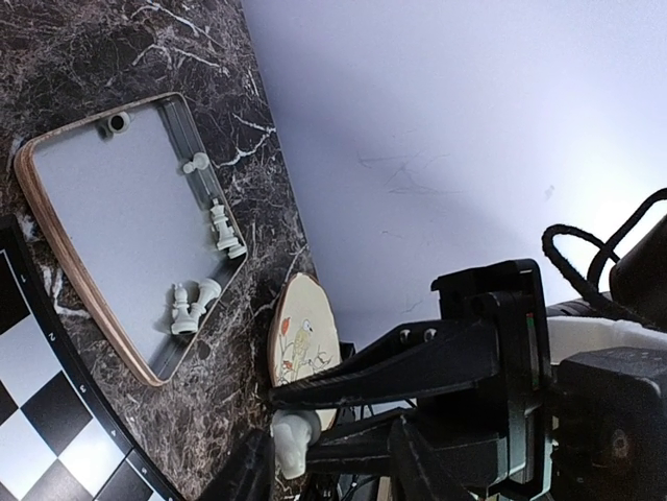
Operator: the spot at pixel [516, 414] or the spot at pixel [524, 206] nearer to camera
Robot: The spot at pixel [516, 414]
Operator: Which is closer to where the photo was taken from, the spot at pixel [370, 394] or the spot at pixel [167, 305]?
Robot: The spot at pixel [370, 394]
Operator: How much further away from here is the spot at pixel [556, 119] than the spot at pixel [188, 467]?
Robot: Roughly 22.9cm
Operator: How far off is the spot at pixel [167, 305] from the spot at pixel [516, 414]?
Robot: Roughly 22.9cm
